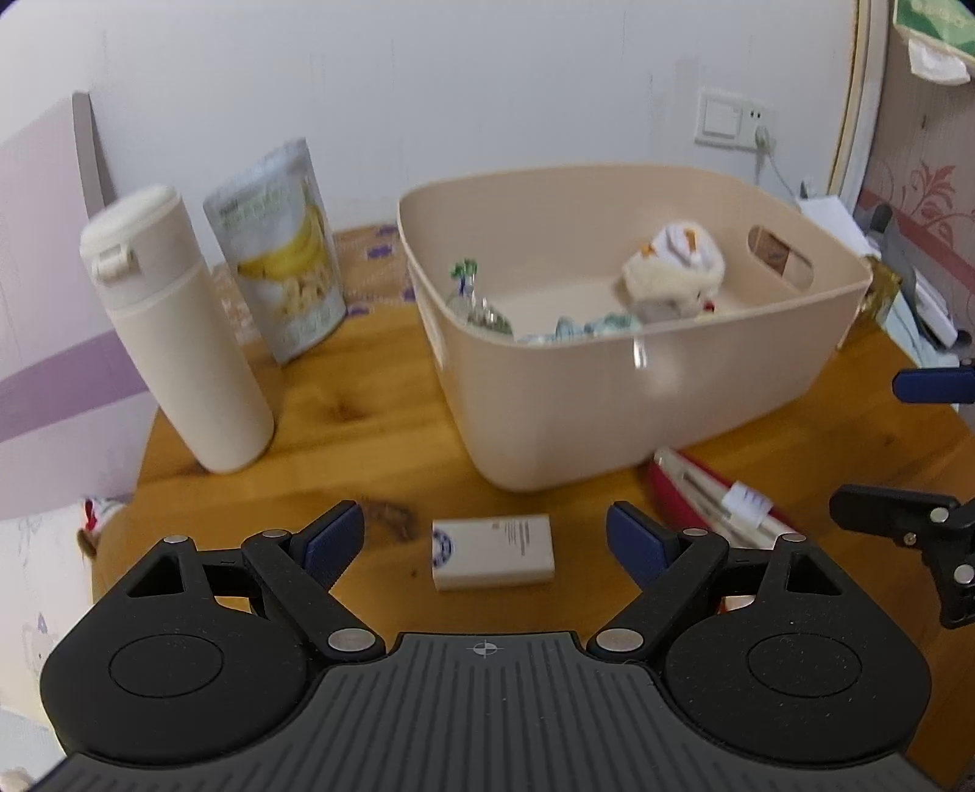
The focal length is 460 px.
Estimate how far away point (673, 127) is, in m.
0.53
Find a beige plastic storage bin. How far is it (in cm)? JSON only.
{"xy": [640, 390], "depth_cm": 19.2}
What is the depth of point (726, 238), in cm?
35.8
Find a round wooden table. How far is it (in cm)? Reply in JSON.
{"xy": [366, 439], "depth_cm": 28.9}
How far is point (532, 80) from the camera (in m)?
0.45
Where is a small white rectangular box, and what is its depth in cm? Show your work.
Location: (492, 552)
Opposite edges: (432, 556), (553, 547)
Size in pixels = sqrt((553 - 432)**2 + (556 - 547)**2) = 121 px
Physical size ~ 6.0 cm
Depth = focal length * physical size / size in pixels = 460 * 6.0 / 121 = 22.8 cm
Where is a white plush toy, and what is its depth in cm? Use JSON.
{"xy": [674, 275], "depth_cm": 32.8}
